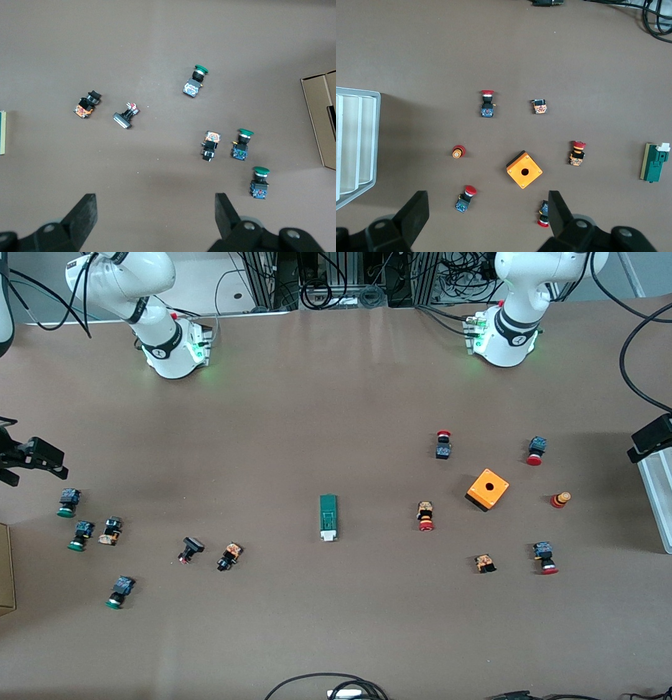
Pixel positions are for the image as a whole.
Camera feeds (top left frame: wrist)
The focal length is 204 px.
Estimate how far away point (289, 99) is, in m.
0.530
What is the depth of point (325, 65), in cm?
52.1
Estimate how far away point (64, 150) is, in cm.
56.5
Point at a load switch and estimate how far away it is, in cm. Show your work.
Location: (2, 132)
Edges: (3, 111), (3, 154)
Size in the image = 154 - 111 = 43 px
Real size: about 12.3 cm
Depth = focal length * real size / size in the image = 204 * 12.3 / 43 = 58.4 cm
